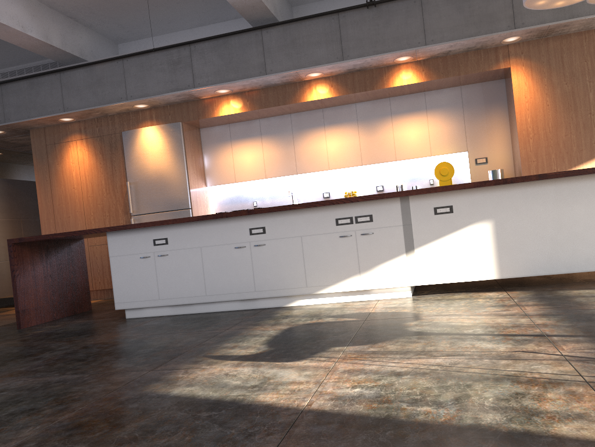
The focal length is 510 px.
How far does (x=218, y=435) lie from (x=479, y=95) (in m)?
6.25

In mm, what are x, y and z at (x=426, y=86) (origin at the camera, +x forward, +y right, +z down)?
(6853, 1428, -1972)

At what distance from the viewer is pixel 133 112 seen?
7537 millimetres

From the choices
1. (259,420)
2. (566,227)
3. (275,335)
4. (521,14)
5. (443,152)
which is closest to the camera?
(259,420)

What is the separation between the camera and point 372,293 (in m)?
4.78

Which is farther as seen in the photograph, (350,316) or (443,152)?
(443,152)

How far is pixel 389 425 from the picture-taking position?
71.1 inches

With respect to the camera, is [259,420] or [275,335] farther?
[275,335]

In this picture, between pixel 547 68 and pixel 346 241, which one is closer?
pixel 346 241

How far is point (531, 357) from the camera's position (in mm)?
2429

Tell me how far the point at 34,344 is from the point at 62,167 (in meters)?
4.25

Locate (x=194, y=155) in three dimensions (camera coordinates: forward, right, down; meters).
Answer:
(7.63, -1.85, -1.18)

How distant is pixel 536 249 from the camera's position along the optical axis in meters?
4.39

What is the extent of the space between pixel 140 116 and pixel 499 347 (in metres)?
6.44

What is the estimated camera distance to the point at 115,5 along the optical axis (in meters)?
6.87

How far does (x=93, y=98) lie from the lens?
23.4 ft

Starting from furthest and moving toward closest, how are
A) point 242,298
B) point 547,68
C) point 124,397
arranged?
point 547,68
point 242,298
point 124,397

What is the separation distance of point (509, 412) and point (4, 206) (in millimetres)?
9203

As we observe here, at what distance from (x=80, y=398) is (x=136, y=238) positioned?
2.86m

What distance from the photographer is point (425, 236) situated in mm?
4594

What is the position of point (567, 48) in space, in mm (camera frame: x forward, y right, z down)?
(6201, 2987, -2240)

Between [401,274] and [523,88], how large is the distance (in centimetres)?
324

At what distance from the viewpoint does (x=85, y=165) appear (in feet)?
25.4
